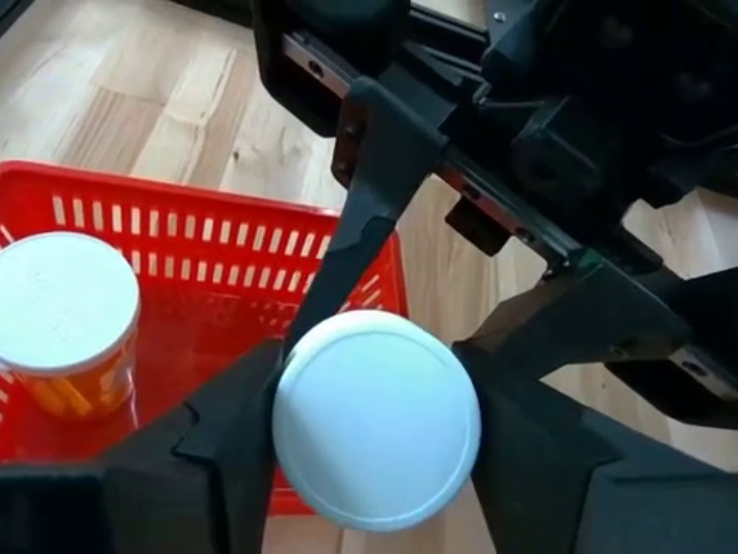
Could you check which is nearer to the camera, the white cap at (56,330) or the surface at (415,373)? The surface at (415,373)
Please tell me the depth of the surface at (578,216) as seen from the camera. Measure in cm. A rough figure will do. 14 cm
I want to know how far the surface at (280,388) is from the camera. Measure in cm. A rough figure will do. 8 cm
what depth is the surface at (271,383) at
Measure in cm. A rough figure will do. 8 cm
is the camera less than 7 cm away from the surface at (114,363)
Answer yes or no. No
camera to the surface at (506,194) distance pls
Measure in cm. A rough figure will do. 14 cm
